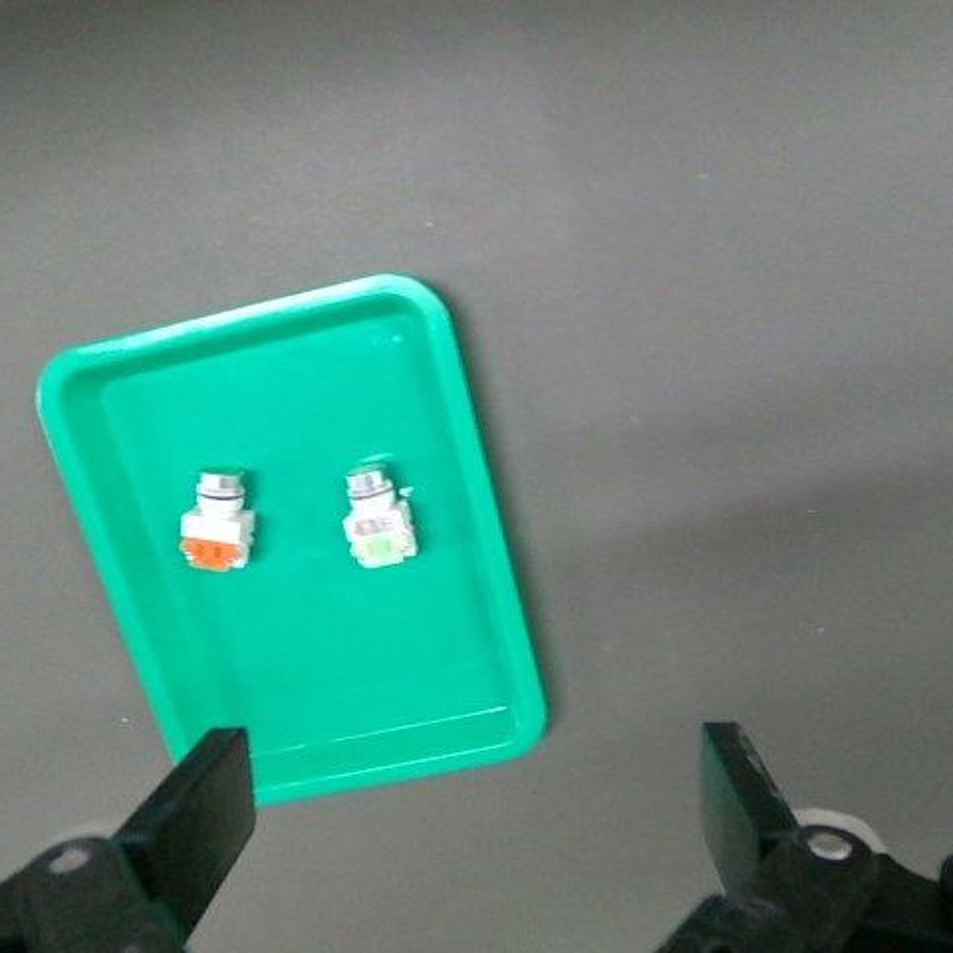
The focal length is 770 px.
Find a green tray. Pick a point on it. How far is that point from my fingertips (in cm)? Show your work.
Where the fingertips would meet: pixel (480, 776), depth ~ 16.4 cm
Green tray: pixel (366, 676), depth ~ 54.7 cm
Ahead = object depth - fingertip depth = 54.7 - 16.4 = 38.3 cm
Right of the fingertips ~ -10.5 cm
Down from the fingertips ~ 7.4 cm
Straight-line distance = sqrt(ahead**2 + right**2 + down**2) = sqrt(38.3**2 + (-10.5)**2 + 7.4**2) = 40.4 cm
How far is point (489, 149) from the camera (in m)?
0.458
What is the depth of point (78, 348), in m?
0.467
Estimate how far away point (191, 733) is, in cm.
53.7
